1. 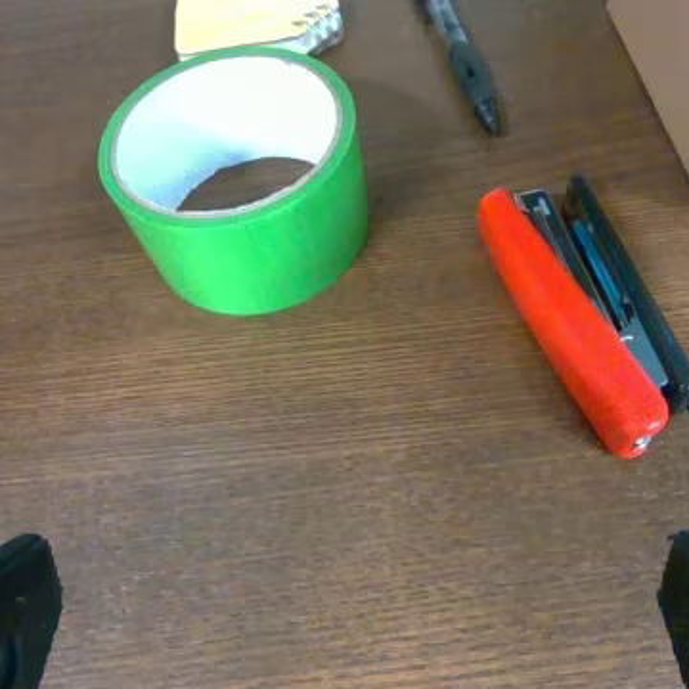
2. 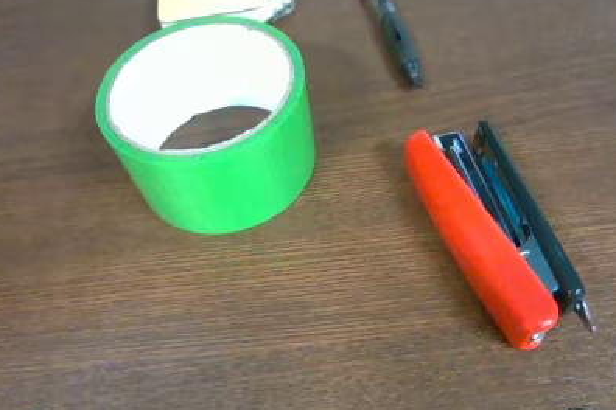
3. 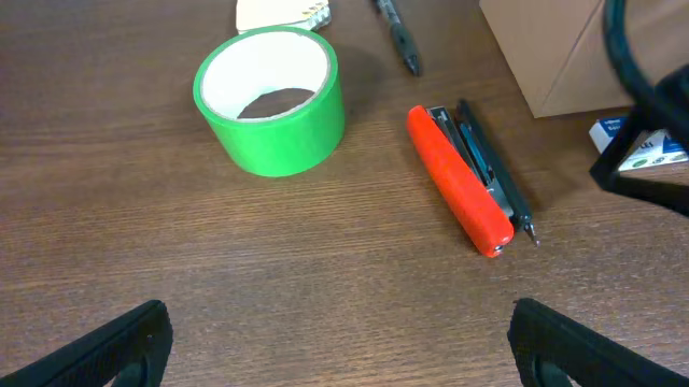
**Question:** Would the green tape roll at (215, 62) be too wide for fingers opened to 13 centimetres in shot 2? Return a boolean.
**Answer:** false

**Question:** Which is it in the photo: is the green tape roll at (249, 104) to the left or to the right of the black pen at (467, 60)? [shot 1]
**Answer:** left

